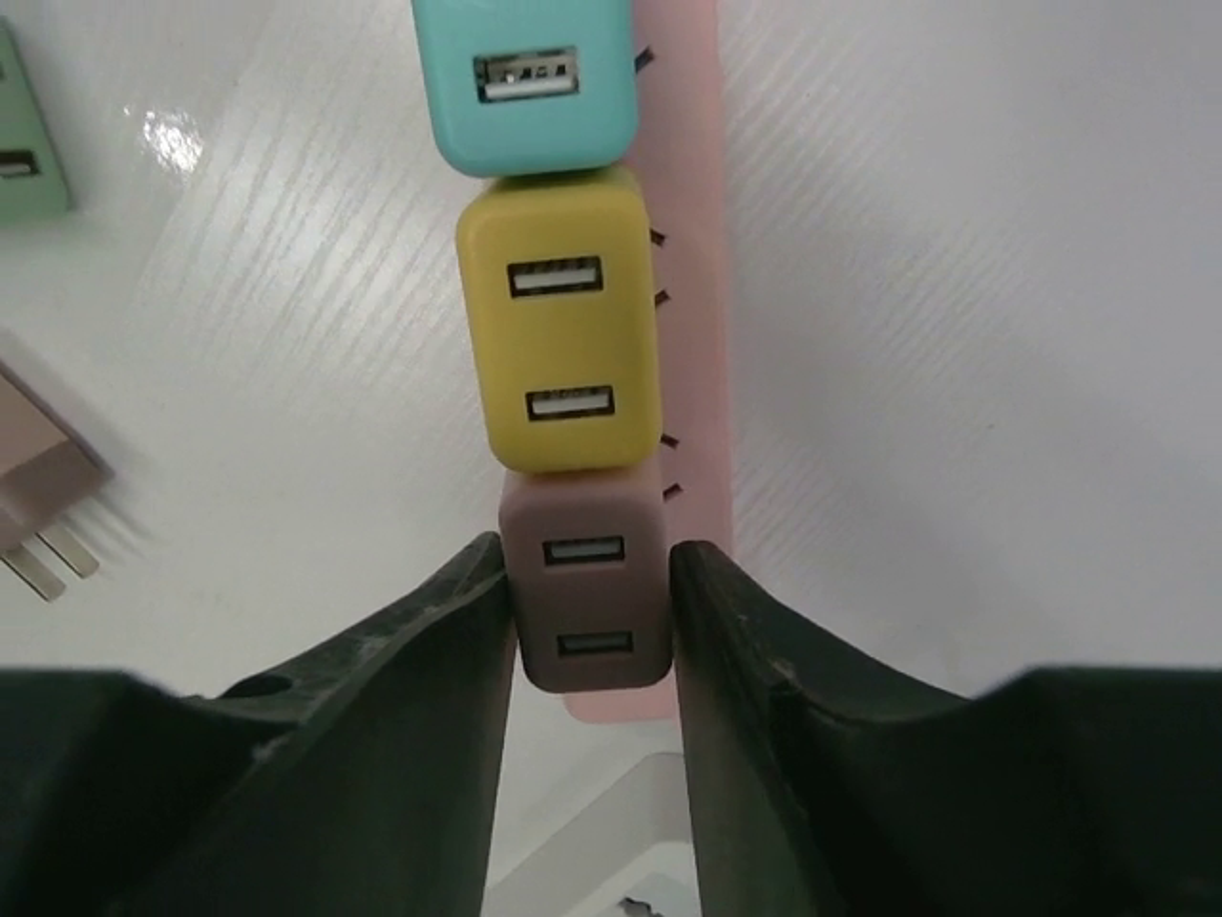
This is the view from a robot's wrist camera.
the yellow plug located at (554, 249) distance to camera ... 0.10 meters.
the yellow plug located at (554, 249) overall length ... 0.04 meters.
the pale-pink power strip vs the teal plug located at (527, 77) nearer ... The teal plug.
